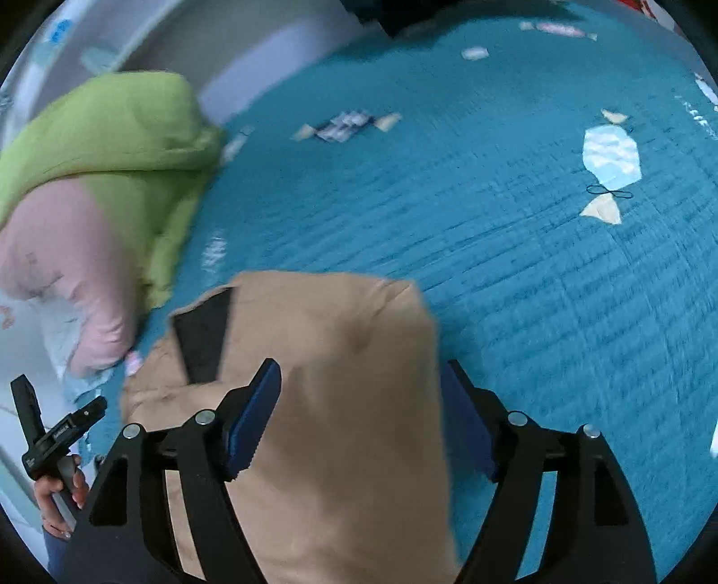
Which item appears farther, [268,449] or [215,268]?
[215,268]

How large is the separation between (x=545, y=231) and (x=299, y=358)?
0.192 meters

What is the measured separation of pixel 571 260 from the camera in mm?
141

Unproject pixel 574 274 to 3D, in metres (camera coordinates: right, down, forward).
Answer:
(0.138, -0.012, 0.137)

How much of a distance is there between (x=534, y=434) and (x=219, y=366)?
24.2 cm

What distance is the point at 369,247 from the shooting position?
0.218m

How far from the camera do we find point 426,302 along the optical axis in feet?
0.589

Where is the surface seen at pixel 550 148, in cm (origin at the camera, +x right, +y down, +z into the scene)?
(16.4, -12.4, 17.0)

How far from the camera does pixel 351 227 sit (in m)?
0.234

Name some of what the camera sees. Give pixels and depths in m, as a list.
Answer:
- teal bedspread (494, 247): 0.170 m

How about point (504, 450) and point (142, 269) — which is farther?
point (142, 269)

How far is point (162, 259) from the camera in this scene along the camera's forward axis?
36.5cm

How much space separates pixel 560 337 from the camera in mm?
131

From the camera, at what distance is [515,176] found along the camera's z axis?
17.9cm

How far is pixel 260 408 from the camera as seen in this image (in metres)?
0.088

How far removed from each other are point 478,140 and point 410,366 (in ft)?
0.669

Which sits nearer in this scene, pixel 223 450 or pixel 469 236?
pixel 223 450

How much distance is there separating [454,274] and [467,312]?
0.029m
